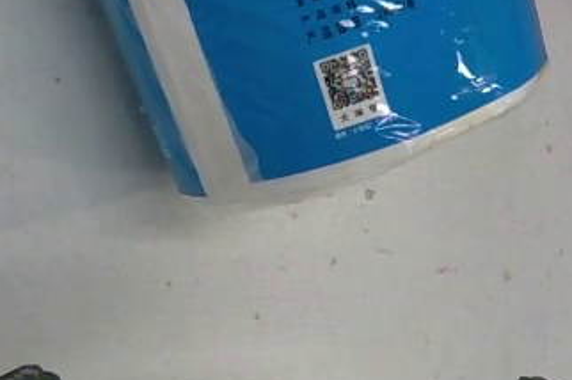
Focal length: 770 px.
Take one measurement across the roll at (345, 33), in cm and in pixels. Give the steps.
Physical size ≈ 10.5 cm
Opposite edges: (116, 33), (540, 33)
Apparent size = 540 − 116 = 424 px
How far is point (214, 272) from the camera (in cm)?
26.2
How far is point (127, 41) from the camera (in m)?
0.191
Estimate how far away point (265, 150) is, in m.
0.175
